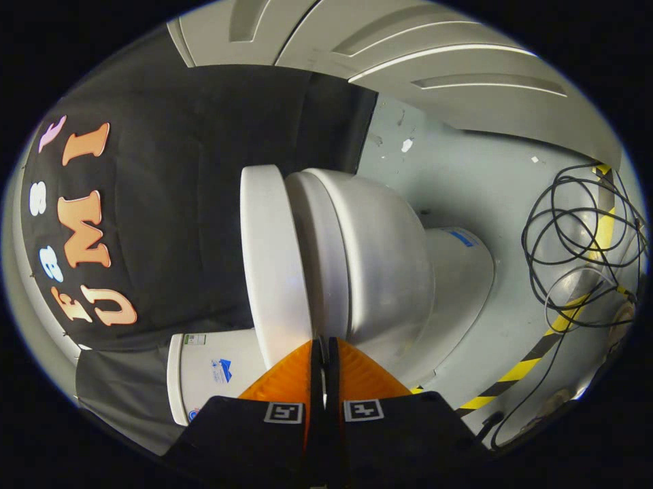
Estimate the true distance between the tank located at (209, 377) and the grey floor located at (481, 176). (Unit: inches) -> 34.2 in
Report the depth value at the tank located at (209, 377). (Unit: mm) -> 370 mm
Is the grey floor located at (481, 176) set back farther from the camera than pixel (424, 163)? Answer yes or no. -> no
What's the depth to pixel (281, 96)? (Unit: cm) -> 81.2 cm
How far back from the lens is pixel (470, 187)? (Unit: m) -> 0.456 m
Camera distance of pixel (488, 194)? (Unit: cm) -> 40.0 cm
